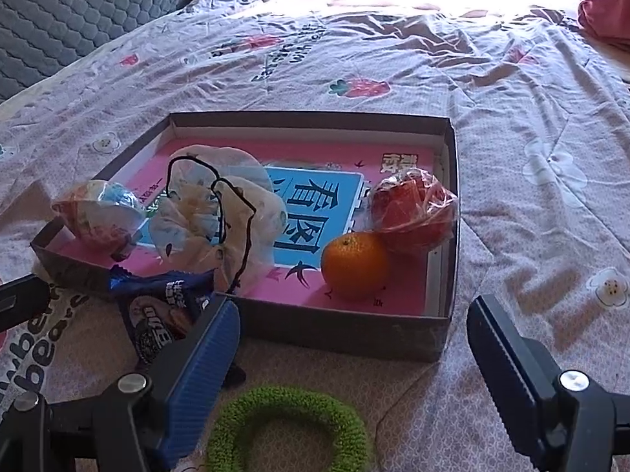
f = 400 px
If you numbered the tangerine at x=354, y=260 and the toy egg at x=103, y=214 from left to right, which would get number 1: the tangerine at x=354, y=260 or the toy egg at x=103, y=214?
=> The toy egg
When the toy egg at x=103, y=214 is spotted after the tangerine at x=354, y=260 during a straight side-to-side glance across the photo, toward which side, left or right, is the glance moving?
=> Left
